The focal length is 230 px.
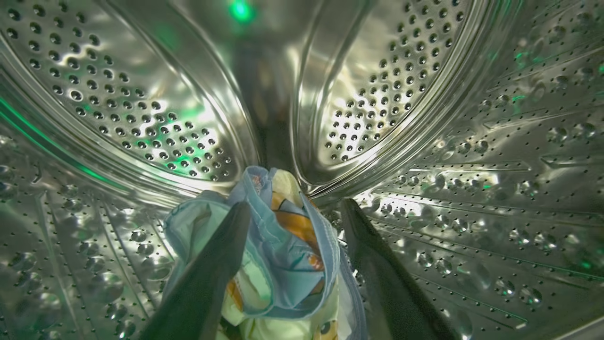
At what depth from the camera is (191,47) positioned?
0.743ft

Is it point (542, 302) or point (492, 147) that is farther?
point (492, 147)

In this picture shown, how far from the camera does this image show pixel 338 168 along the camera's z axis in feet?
1.090

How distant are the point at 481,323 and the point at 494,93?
217mm

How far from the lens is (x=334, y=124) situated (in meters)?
0.299

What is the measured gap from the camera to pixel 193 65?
0.787 ft

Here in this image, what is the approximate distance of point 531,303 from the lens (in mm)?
154

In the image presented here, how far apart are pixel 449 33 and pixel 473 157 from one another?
0.138 m

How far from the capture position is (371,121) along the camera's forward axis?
30.1 cm

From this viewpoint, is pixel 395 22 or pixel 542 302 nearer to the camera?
pixel 542 302

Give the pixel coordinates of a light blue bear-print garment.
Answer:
[288, 254]

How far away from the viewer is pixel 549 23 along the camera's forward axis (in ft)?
0.614

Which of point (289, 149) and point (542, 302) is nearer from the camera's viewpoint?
point (542, 302)

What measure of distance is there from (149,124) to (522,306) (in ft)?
1.276

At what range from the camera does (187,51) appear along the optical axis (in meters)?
0.229

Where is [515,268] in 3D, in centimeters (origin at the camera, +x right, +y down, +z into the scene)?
(16.8, 8.1, 17.2)

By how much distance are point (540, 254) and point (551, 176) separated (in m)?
0.064

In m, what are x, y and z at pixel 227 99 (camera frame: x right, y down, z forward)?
(-0.084, -0.074, 0.263)
